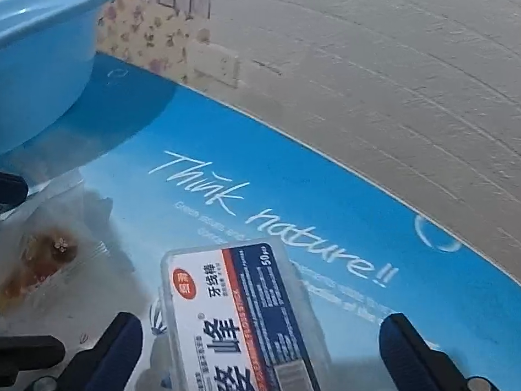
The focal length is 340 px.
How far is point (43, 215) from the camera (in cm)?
16.5
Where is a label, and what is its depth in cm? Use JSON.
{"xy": [248, 370], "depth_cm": 10.6}
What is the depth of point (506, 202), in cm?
50.8
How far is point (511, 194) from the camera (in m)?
0.493
